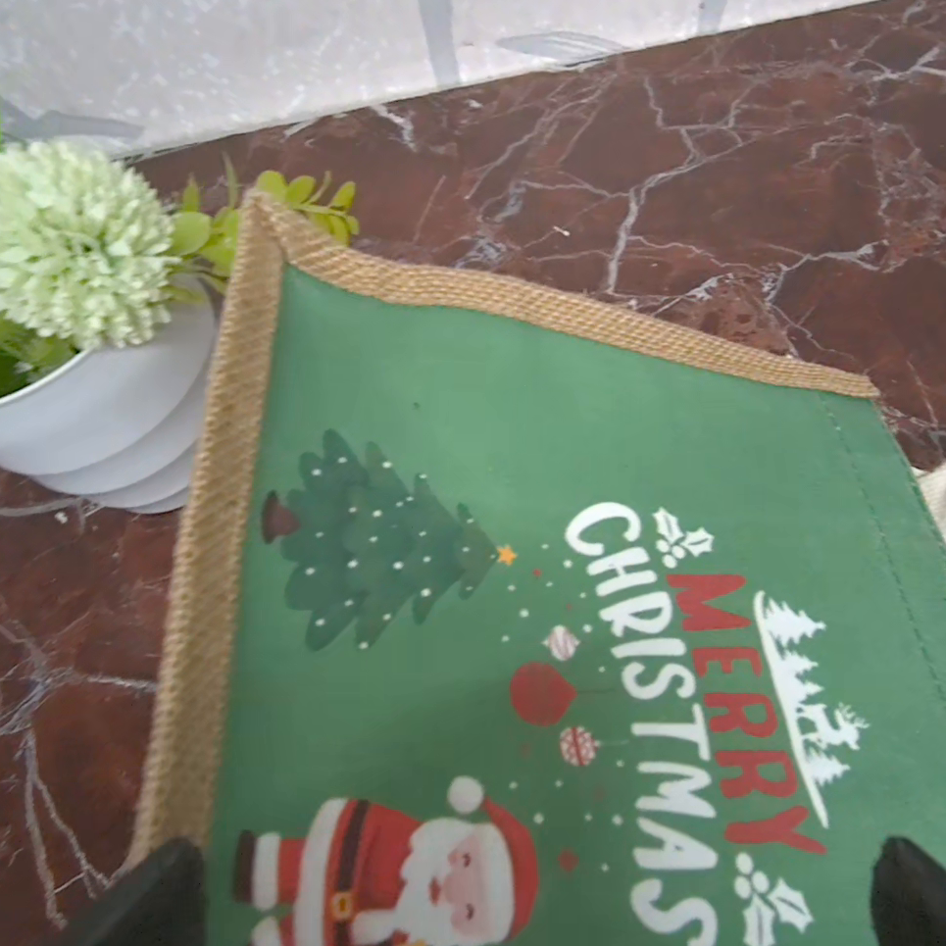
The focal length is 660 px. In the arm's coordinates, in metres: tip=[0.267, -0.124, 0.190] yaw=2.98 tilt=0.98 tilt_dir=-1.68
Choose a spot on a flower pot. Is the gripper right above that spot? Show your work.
Flower pot: at (100, 427)
Spot straight below the gripper: (565, 883)
Error right in the image ≈ -0.190 m
Error up in the image ≈ 0.154 m
Image right, in the arm's axes = (cos(yaw), sin(yaw)) = (cos(2.98), sin(2.98)) = (-0.987, 0.161)
Image up, in the arm's axes = (-sin(yaw), cos(yaw)) = (-0.161, -0.987)
Move = error right · image right + error up · image up = -0.190 · (-0.987, 0.161) + 0.154 · (-0.161, -0.987) = (0.163, -0.183) m
Goal = tip + move = (0.267, -0.124) + (0.163, -0.183) = (0.430, -0.307) m
Length of the move = √(0.163² + (-0.183)²) = 0.245 m
Lined up (within 0.02 m)? 0.245 ≥ 0.02, so no
